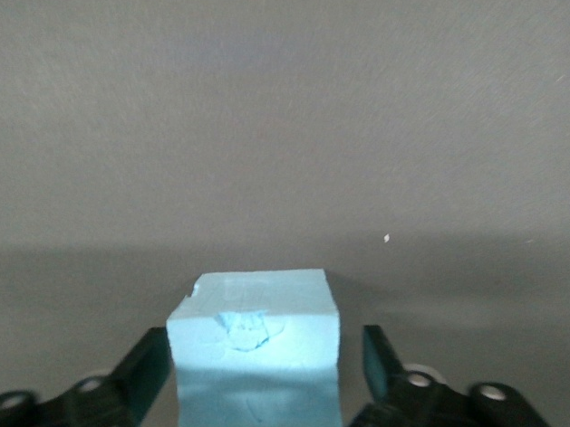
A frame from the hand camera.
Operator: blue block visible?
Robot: yep
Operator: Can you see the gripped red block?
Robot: nope
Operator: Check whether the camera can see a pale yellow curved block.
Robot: nope
